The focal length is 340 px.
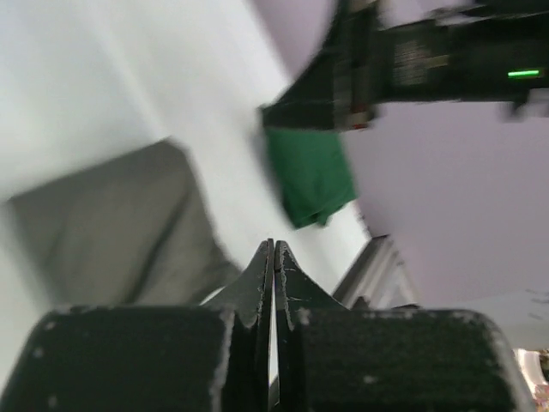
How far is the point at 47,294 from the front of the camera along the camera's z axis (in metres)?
0.298

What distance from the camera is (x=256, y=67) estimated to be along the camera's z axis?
0.617 meters

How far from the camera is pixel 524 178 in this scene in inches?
23.75

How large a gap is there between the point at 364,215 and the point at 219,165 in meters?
0.440

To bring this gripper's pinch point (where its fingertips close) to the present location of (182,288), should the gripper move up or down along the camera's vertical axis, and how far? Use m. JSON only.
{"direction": "down", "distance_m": 0.066}

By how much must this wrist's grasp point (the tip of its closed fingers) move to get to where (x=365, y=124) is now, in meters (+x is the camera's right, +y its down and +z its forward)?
(0.072, -0.085, 0.118)

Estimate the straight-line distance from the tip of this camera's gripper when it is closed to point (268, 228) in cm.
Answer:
37.6

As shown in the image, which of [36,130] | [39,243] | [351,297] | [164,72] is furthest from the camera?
[351,297]

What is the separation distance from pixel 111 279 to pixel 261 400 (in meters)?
0.272

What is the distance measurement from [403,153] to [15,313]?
0.670 m

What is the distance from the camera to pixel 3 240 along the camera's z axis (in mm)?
286

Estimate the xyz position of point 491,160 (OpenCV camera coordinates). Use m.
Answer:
(0.398, -0.090, 0.617)

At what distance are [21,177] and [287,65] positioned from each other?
0.580 m

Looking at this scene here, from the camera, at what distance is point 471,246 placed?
2.319 feet

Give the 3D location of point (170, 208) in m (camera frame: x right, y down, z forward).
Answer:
(-0.113, -0.001, 0.354)

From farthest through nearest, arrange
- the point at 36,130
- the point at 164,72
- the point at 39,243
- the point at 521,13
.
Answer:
the point at 164,72, the point at 36,130, the point at 39,243, the point at 521,13

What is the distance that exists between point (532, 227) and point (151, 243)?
2.228ft

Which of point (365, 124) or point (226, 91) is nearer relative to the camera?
point (365, 124)

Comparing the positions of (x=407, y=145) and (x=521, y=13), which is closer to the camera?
(x=521, y=13)

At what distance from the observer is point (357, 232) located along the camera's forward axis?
28.15 inches

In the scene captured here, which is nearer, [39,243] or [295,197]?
[39,243]

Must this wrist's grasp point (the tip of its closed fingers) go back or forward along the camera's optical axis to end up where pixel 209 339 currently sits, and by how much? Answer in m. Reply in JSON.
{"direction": "back", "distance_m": 0.116}

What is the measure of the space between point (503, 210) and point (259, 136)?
49.1 cm

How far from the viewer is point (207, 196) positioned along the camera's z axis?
18.02 inches

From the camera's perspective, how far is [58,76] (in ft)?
1.169

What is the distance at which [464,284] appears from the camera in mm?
751

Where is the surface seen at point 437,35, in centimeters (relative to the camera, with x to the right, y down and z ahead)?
(11.4, -12.3, 23.7)
